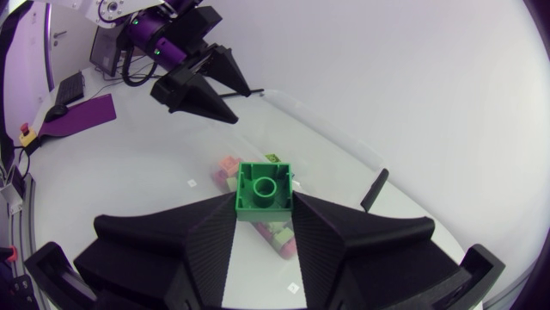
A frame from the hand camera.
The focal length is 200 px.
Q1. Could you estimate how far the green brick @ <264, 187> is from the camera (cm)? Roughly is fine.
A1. The green brick @ <264, 187> sits about 12 centimetres away.

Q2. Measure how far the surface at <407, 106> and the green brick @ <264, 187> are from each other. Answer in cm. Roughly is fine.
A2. ~54 centimetres

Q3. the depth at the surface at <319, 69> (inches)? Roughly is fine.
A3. Close to 24 inches.

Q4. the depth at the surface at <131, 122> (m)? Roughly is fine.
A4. Estimated at 0.50 metres.

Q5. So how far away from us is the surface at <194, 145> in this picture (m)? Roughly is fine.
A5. Roughly 0.48 metres from the viewpoint.

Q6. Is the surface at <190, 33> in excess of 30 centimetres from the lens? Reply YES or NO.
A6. NO.

